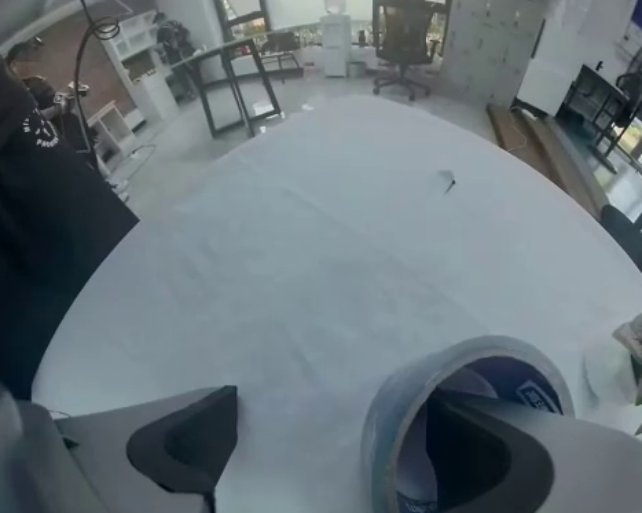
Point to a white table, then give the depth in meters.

(310, 264), 0.154 m

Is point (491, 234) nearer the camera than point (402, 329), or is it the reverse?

Point (402, 329)

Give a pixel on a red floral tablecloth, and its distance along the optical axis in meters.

Not in frame

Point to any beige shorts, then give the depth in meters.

No beige shorts visible

